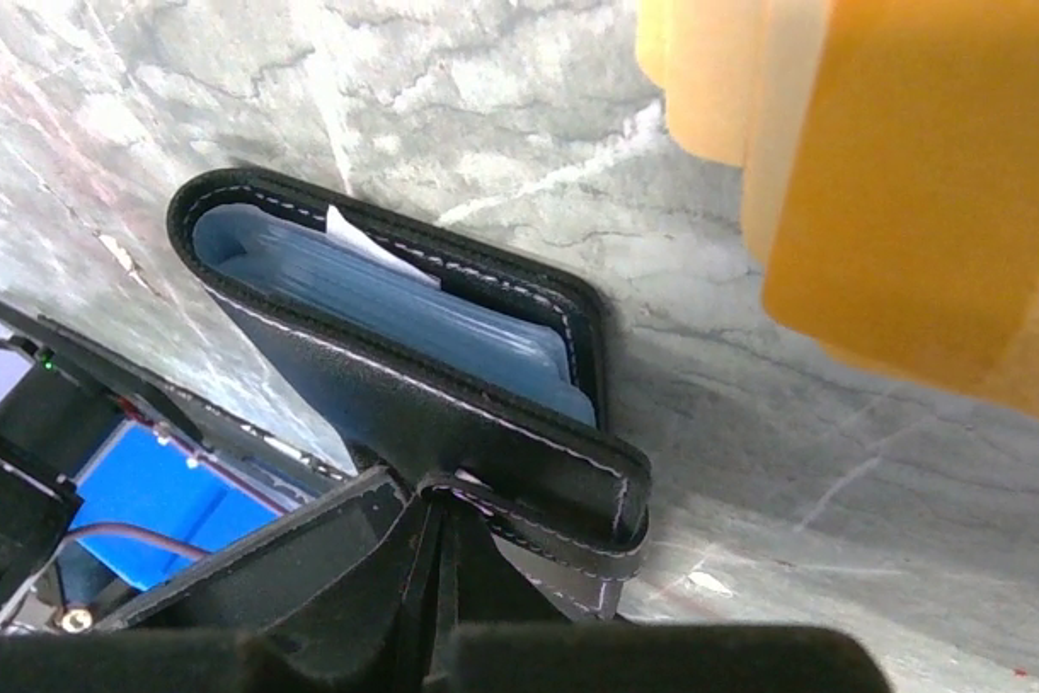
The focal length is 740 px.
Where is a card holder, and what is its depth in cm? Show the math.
Pixel: (552, 477)
Opposite edges: (171, 240), (642, 454)
Size in the image = sqrt((642 - 171)^2 + (454 - 240)^2) = 517 px
Actual size ≈ 7.5 cm
Distance from the camera = focal length * actual size / size in the image = 740 * 7.5 / 517 = 10.7 cm
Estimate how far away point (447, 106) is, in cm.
6.8
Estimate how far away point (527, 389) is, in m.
0.102
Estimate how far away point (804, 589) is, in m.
0.127
